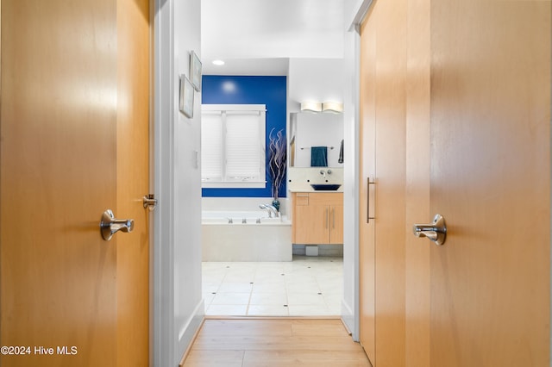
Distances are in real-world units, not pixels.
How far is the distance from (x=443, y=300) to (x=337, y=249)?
388 cm

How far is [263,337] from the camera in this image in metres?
2.19

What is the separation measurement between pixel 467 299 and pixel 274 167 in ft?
15.2

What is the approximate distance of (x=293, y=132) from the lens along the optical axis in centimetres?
504

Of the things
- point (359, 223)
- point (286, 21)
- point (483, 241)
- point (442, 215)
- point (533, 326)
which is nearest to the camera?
point (533, 326)

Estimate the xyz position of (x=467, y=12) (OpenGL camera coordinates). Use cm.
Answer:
(45, 40, -77)

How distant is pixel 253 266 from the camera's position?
405 cm

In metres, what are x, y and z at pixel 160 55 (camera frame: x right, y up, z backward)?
(-0.60, 0.67, -1.70)

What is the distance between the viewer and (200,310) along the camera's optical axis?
2.39m

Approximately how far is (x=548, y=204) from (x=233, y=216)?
490cm

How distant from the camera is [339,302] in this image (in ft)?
9.39

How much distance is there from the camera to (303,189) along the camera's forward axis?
16.0 ft

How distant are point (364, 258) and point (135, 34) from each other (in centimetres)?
177

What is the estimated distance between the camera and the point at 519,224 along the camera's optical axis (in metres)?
0.60

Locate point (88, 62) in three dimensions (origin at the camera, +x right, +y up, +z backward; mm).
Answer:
(-534, 345, -926)

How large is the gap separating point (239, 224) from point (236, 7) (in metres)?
2.55

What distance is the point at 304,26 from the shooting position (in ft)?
12.3

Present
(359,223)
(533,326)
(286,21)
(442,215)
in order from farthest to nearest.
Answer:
(286,21)
(359,223)
(442,215)
(533,326)

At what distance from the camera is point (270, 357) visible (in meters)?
1.95

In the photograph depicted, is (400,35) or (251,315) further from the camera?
(251,315)

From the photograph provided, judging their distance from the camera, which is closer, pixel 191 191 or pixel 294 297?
pixel 191 191

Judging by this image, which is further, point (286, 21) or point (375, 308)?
point (286, 21)

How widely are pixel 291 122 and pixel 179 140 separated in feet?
11.0
